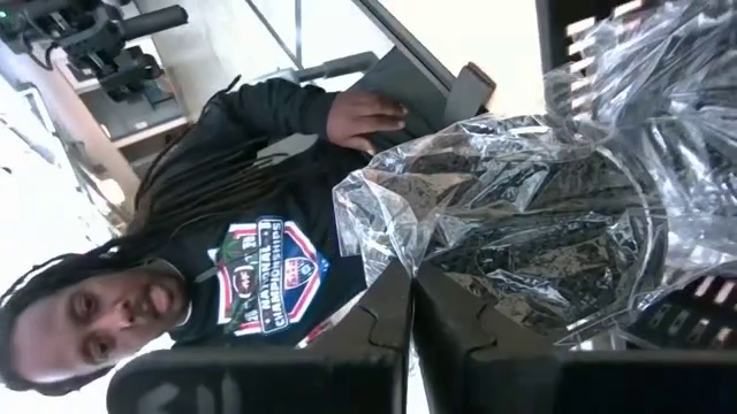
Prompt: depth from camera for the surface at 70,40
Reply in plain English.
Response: Maybe 56.9 cm.

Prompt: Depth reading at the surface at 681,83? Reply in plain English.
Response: About 12.5 cm from the camera.

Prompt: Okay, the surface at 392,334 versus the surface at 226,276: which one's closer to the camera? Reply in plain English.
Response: the surface at 392,334

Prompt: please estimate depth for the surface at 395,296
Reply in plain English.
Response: It's about 7.8 cm away.

